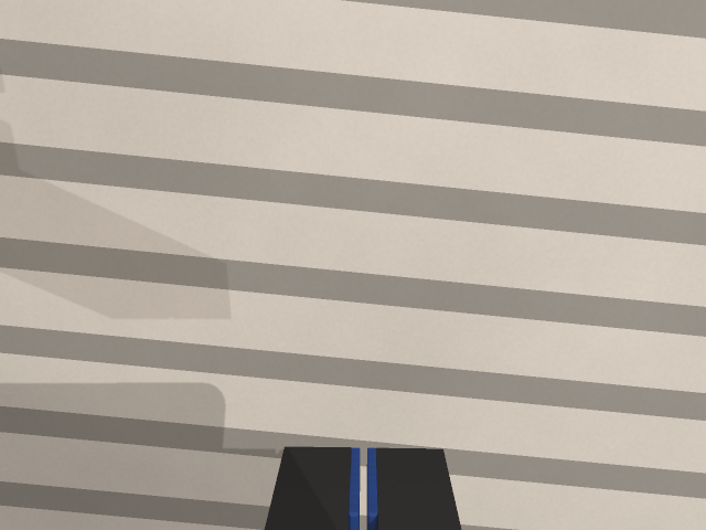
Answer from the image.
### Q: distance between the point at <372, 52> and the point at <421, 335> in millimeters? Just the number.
58

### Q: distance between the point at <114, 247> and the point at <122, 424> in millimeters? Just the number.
41

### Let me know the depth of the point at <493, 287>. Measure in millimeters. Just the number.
116

